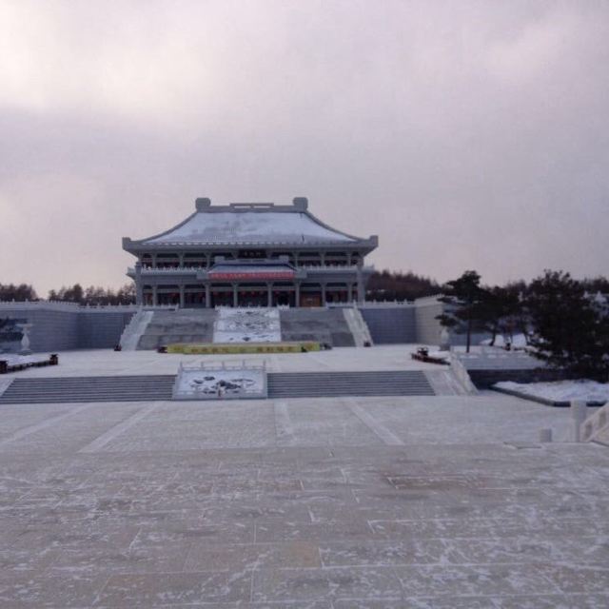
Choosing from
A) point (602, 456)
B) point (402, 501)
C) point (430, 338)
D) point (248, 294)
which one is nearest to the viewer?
point (402, 501)

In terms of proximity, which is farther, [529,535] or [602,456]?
[602,456]

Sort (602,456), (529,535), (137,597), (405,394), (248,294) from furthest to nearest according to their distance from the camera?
1. (248,294)
2. (405,394)
3. (602,456)
4. (529,535)
5. (137,597)

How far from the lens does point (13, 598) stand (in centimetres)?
523

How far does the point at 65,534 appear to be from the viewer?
6785mm

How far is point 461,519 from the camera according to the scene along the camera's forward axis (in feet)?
23.4

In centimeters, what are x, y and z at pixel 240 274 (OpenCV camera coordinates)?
(-547, -255, 5625)

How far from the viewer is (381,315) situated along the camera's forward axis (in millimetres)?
50688

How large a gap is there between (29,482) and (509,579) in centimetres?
661

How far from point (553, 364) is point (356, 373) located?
6727mm

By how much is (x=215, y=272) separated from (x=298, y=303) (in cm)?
780

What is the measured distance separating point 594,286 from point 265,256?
37.2 metres

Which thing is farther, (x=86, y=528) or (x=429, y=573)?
(x=86, y=528)

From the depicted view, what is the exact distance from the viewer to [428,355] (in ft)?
98.5

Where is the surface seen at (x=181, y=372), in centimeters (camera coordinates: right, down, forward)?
(-427, 236, 2288)

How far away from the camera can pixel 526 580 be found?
547 cm

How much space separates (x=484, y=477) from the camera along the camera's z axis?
9.00 m

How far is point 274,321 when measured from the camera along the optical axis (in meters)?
46.7

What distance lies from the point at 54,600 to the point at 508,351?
98.4 feet

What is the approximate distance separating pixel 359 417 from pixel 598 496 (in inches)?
357

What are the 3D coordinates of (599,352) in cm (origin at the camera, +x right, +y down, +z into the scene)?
(932, 152, 2089)

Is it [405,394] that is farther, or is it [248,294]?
[248,294]

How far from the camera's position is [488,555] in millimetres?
6062
